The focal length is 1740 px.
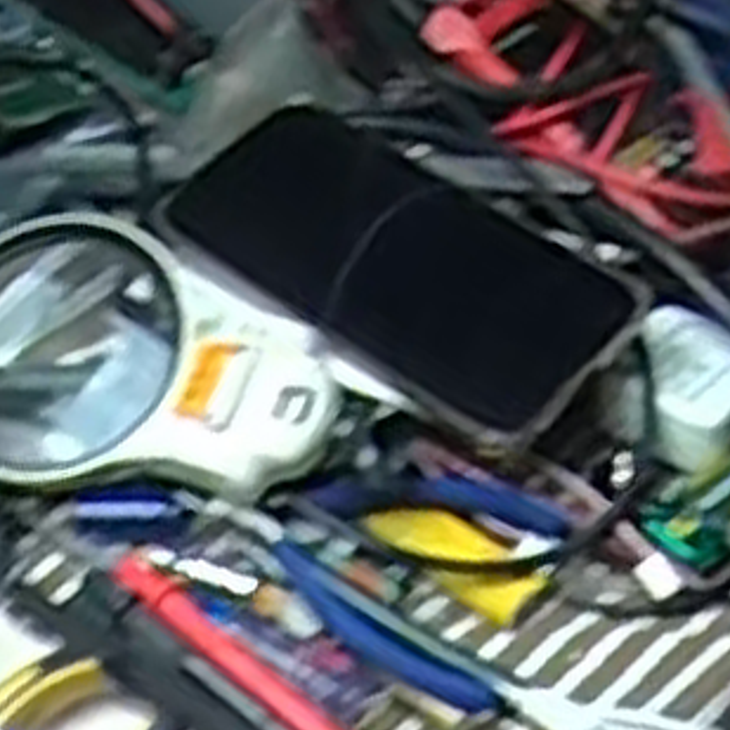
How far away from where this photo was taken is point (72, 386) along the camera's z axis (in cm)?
63.1

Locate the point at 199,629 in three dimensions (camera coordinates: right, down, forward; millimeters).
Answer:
(-50, 80, 522)

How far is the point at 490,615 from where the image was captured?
564 millimetres

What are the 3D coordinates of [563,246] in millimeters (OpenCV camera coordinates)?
(67, -40, 602)

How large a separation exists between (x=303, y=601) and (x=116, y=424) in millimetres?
119

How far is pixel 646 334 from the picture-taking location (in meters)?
0.612

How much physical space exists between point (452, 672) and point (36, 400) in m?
0.197

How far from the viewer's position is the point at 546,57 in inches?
25.10

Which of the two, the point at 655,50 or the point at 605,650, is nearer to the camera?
the point at 605,650

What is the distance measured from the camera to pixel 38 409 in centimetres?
63.9

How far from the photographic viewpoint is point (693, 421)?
61.1cm

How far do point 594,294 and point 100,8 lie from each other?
239mm

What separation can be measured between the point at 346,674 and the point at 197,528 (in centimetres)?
7.2

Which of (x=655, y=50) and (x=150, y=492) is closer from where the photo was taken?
(x=150, y=492)

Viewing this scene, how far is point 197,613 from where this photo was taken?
526 mm

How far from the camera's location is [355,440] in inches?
21.23

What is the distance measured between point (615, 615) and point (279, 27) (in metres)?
0.244

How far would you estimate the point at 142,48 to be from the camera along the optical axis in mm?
701

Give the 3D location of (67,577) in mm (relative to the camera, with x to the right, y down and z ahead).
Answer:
(-92, 66, 530)

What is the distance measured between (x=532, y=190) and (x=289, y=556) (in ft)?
0.508

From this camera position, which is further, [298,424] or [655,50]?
[655,50]
